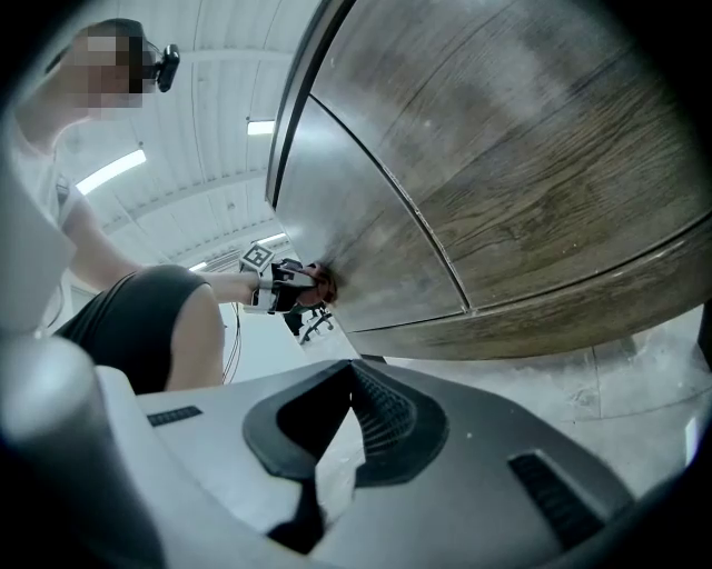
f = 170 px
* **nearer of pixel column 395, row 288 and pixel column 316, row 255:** pixel column 395, row 288
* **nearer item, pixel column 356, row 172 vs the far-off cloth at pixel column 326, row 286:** pixel column 356, row 172
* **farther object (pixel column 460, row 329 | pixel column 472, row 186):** pixel column 460, row 329
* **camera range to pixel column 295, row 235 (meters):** 0.469
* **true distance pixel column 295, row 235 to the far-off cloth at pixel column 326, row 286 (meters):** 0.188
